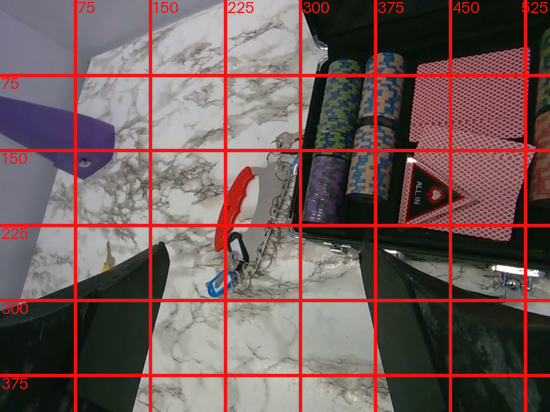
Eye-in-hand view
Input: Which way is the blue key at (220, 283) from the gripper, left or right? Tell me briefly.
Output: Left!
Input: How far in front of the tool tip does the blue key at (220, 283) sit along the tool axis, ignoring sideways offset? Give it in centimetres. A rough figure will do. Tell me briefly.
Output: 12 cm from the fingertips.
